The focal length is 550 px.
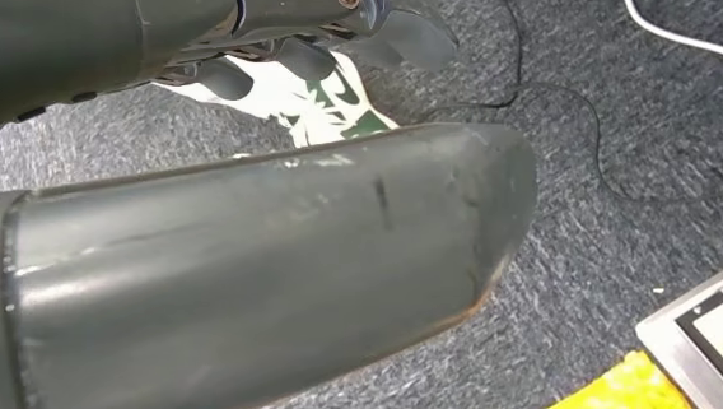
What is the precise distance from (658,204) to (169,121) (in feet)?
2.27

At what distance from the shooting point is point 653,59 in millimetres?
667

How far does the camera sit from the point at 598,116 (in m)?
0.67

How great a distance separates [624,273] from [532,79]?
0.26 metres

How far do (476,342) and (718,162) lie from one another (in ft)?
1.05

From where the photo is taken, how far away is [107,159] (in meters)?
0.88

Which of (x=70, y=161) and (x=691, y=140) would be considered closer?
(x=691, y=140)

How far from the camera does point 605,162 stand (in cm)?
64.8

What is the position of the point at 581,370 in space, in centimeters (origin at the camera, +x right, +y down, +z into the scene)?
(22.6, 17.2, 59.7)

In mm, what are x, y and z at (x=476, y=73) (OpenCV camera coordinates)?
(149, -173, 733)

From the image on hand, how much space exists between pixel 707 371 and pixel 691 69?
329mm

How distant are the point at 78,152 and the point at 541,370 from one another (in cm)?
79.4

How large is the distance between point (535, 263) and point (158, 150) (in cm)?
58.4

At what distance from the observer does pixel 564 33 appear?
0.71 m

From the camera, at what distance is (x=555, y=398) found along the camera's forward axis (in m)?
0.60

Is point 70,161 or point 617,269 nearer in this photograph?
point 617,269

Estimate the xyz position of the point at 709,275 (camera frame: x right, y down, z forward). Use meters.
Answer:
(0.349, 0.071, 0.586)

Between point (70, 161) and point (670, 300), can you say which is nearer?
point (670, 300)

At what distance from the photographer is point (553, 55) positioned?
0.71 metres

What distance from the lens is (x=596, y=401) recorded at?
0.58 m

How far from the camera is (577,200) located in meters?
0.65
